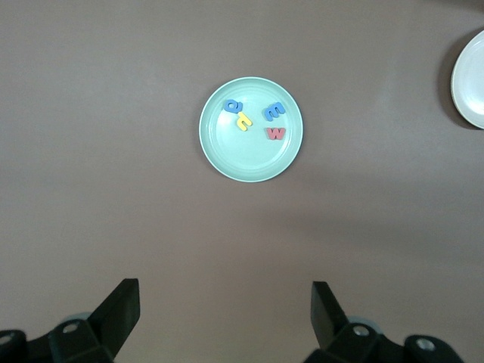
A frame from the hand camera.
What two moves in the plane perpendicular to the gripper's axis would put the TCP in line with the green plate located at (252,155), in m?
Move 0.027 metres right and 0.083 metres up.
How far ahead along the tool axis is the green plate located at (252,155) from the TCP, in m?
Roughly 0.435 metres ahead of the tips.
